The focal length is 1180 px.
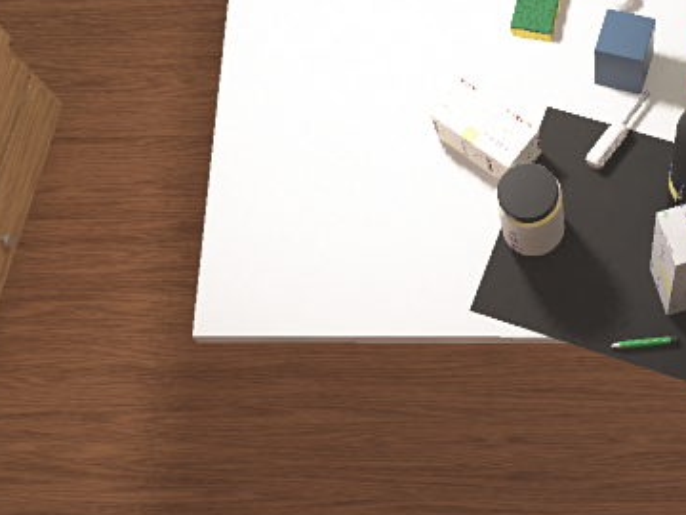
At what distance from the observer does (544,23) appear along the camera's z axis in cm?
162.7

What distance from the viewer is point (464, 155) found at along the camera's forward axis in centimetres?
161.5

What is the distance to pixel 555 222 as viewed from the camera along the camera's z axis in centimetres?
146.6

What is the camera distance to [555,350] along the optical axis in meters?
2.324

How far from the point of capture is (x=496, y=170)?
5.142ft
